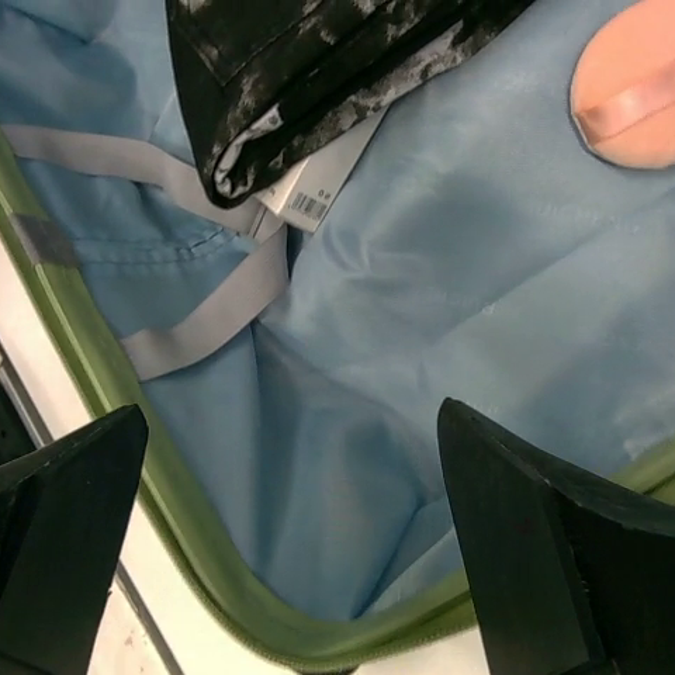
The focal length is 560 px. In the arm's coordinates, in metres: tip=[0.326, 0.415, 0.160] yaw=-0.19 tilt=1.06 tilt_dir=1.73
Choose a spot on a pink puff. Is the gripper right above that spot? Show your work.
Pink puff: at (660, 78)
Going straight down, the gripper lands at: (446, 401)
Error right in the picture ≈ 0.093 m
Error up in the picture ≈ 0.120 m
Picture right, in the arm's axes = (cos(yaw), sin(yaw)) = (cos(-0.19), sin(-0.19)) = (0.982, -0.189)
Picture up, in the arm's axes = (-sin(yaw), cos(yaw)) = (0.189, 0.982)
Move = error right * picture right + error up * picture up = 0.093 * (0.982, -0.189) + 0.120 * (0.189, 0.982) = (0.114, 0.100) m
New position = tip + move = (0.326, 0.415) + (0.114, 0.100) = (0.440, 0.515) m
Length of the move = sqrt(0.114^2 + 0.100^2) = 0.152 m
Lined up (within 0.02 m)? 0.152 >= 0.02, so no
